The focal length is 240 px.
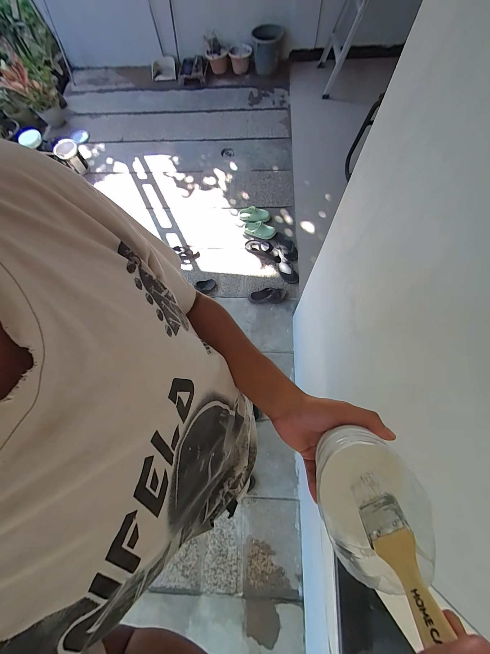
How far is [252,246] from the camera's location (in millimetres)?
1830

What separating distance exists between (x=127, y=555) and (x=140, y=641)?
0.191 meters

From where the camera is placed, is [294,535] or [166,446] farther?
[294,535]

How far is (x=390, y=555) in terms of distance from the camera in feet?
0.557

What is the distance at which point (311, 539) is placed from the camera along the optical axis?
1232 mm

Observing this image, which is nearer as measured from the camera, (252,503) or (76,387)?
(76,387)

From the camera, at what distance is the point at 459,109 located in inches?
13.40

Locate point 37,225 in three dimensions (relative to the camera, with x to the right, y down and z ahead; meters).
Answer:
(-0.143, -0.070, 0.165)

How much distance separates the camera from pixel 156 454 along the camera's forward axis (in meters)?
0.199

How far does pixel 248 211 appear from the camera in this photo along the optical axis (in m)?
1.956

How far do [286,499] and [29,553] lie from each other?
1.500 m

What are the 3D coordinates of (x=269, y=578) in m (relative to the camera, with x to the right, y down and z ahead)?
(0.125, 1.276, 1.213)

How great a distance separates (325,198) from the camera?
78.53 inches

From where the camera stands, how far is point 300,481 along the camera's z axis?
1333mm

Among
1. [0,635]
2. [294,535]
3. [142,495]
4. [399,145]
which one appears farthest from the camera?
[294,535]

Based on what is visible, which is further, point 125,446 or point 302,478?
point 302,478

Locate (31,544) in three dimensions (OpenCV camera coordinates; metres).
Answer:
(-0.112, 0.114, 0.125)

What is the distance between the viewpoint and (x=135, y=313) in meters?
0.201

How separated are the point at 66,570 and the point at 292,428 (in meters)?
0.234

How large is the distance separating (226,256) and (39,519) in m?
1.842

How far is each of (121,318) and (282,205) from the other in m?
2.128

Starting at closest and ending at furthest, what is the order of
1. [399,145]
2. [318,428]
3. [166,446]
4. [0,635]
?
[0,635], [166,446], [318,428], [399,145]

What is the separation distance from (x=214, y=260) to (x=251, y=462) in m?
1.577
